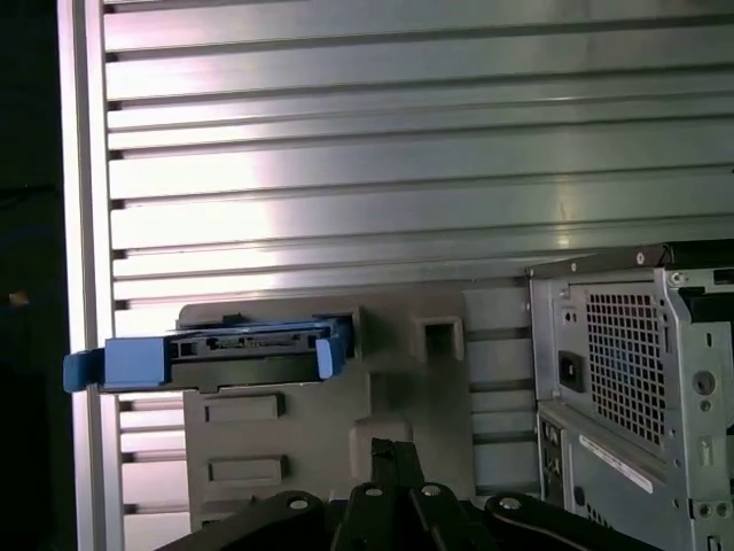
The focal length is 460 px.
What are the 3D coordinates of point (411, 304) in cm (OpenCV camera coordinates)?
(3.3, 1.8, 34.7)

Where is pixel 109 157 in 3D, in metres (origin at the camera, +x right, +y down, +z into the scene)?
(-0.206, -0.098, 0.358)

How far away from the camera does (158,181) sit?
357 millimetres

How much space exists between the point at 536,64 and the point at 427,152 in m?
0.111

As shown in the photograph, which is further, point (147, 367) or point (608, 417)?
point (608, 417)

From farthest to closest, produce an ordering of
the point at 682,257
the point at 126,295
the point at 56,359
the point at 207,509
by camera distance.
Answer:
1. the point at 56,359
2. the point at 126,295
3. the point at 207,509
4. the point at 682,257

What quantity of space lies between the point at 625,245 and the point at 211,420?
1.128 feet

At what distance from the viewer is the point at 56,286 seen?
3.788 ft

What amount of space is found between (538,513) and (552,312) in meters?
0.255

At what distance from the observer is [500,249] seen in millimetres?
352

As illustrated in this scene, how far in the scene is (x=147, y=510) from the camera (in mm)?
349

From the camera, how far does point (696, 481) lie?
0.576 feet

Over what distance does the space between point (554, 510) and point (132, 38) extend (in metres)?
0.424

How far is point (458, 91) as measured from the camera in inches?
14.01

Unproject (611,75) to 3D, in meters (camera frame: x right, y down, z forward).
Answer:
(0.194, -0.163, 0.355)

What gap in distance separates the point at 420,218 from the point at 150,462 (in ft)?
0.927

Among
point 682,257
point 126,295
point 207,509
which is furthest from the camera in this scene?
point 126,295

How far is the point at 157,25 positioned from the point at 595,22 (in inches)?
13.73

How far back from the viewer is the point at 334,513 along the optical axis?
10.6 centimetres

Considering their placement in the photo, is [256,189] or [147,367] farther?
[256,189]

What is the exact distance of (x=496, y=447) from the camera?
1.137 feet

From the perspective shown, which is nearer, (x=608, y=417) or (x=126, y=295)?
(x=608, y=417)

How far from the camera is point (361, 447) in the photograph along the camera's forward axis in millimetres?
203
